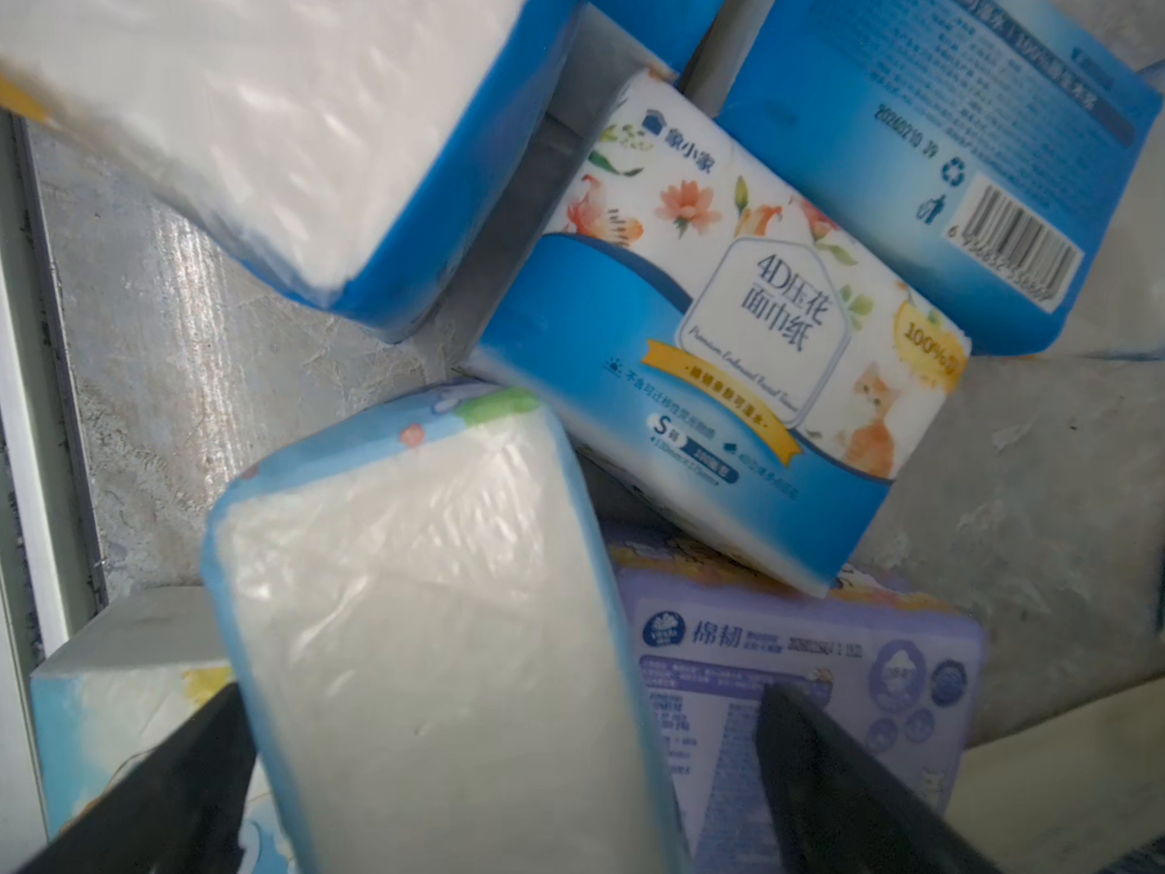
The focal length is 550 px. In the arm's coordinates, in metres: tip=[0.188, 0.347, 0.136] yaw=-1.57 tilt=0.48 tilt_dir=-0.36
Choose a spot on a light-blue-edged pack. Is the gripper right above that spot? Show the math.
Light-blue-edged pack: at (449, 657)
Spot straight below the gripper: (523, 716)
Offset right in the picture: about -0.014 m
Offset up in the picture: about 0.018 m
Picture right, in the arm's axes = (cos(yaw), sin(yaw)) = (cos(-1.57), sin(-1.57)) = (0.001, -1.000)
Picture up, in the arm's axes = (-sin(yaw), cos(yaw)) = (1.000, 0.001)
Move = offset right * picture right + offset up * picture up = -0.014 * (0.001, -1.000) + 0.018 * (1.000, 0.001) = (0.018, 0.014) m
Goal = tip + move = (0.188, 0.347) + (0.018, 0.014) = (0.206, 0.361) m
Length of the move = sqrt(0.018^2 + 0.014^2) = 0.023 m
Lined up (within 0.02 m)? 0.023 >= 0.02, so no
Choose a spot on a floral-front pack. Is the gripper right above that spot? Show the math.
Floral-front pack: at (720, 316)
Spot straight below the gripper: (523, 716)
Offset right in the picture: about 0.063 m
Offset up in the picture: about 0.072 m
Picture right, in the arm's axes = (cos(yaw), sin(yaw)) = (cos(-1.57), sin(-1.57)) = (0.001, -1.000)
Picture up, in the arm's axes = (-sin(yaw), cos(yaw)) = (1.000, 0.001)
Move = offset right * picture right + offset up * picture up = 0.063 * (0.001, -1.000) + 0.072 * (1.000, 0.001) = (0.072, -0.063) m
Goal = tip + move = (0.188, 0.347) + (0.072, -0.063) = (0.260, 0.284) m
Length of the move = sqrt(0.072^2 + (-0.063)^2) = 0.096 m
Lined up (within 0.02 m)? 0.096 >= 0.02, so no
